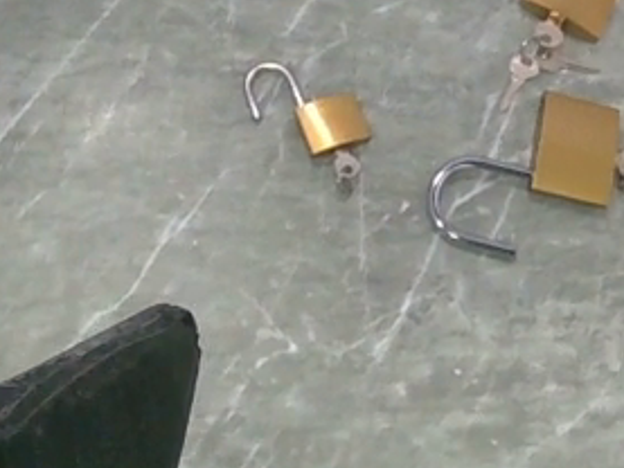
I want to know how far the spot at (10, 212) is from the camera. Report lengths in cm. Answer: 55.7 cm
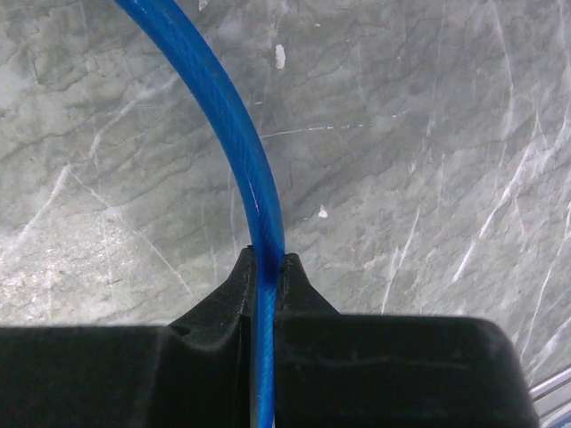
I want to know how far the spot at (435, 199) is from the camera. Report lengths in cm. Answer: 19.0 cm
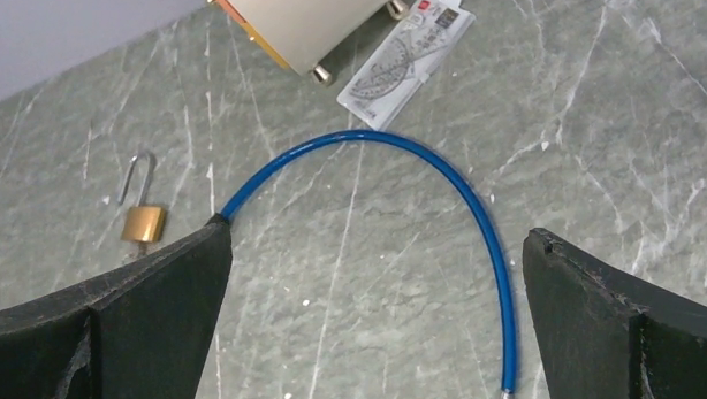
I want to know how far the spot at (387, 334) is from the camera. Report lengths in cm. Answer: 50.5 cm
